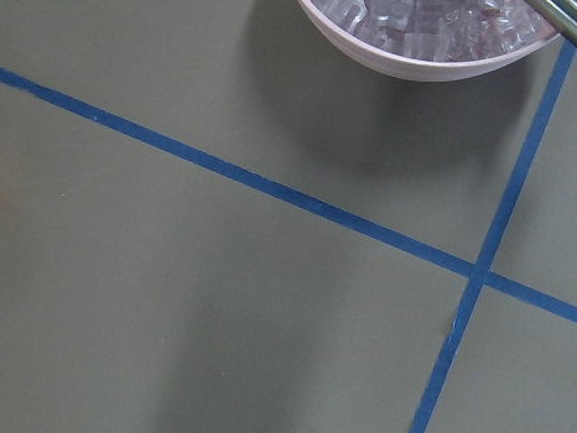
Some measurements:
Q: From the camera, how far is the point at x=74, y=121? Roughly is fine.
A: approximately 16 in
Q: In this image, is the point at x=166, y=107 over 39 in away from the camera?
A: no
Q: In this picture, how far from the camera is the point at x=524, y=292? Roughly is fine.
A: approximately 15 in
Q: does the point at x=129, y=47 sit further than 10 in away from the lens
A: yes
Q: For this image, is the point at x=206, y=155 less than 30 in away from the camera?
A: yes
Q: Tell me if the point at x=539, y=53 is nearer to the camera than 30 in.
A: yes
